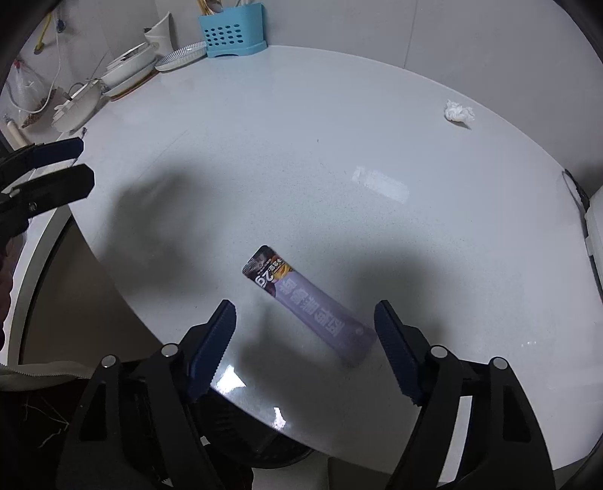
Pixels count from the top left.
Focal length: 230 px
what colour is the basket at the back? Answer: The basket is light blue.
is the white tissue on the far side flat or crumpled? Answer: crumpled up
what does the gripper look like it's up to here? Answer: It seems to be reaching down to pick up the small packet from the white surface.
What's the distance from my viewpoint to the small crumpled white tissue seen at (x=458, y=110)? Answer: 9.3 inches.
